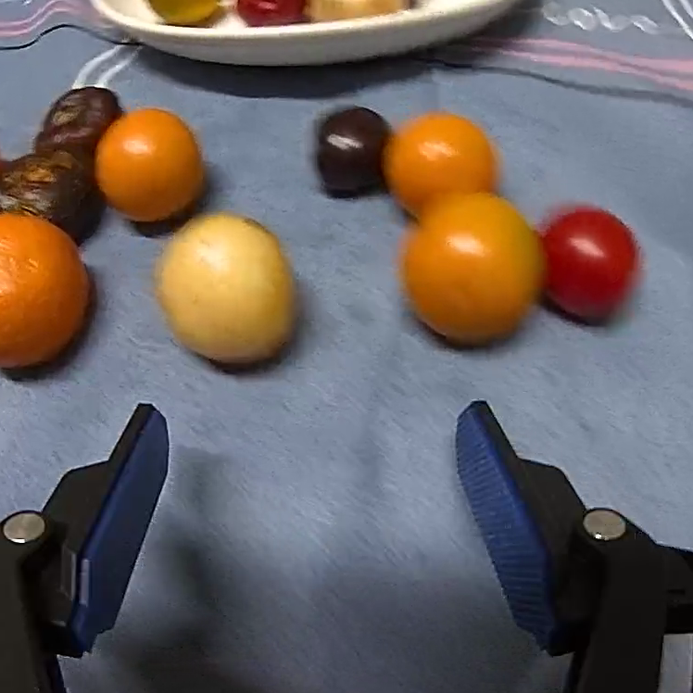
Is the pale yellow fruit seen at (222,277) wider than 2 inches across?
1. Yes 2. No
2
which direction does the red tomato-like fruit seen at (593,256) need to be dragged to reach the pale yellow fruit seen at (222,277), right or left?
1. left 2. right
1
